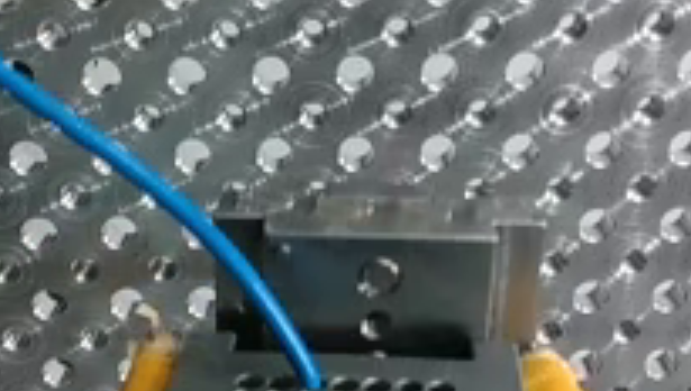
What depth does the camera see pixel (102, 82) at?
24.7 cm

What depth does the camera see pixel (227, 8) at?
24.0 cm

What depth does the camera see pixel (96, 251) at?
26.2 cm

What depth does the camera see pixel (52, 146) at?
25.2 cm

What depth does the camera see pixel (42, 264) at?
26.4 cm

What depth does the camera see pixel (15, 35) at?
24.2 cm

